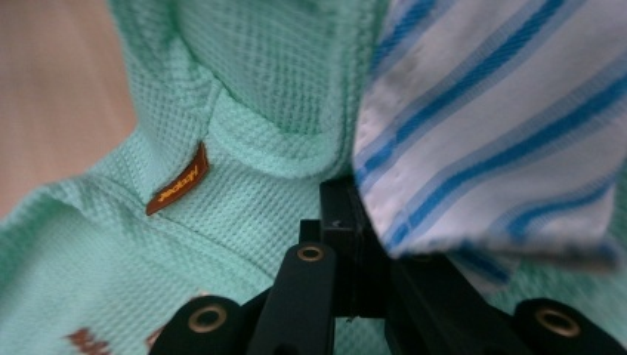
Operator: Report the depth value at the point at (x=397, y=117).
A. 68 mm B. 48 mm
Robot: A. 68 mm
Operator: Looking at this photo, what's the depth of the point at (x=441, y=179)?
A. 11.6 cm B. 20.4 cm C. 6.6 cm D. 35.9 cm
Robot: C. 6.6 cm
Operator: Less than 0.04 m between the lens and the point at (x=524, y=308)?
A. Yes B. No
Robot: B. No
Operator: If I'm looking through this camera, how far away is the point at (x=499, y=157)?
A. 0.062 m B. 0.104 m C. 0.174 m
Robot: A. 0.062 m
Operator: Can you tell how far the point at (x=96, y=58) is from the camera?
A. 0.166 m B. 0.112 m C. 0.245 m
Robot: A. 0.166 m
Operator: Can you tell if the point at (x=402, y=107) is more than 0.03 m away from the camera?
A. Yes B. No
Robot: A. Yes
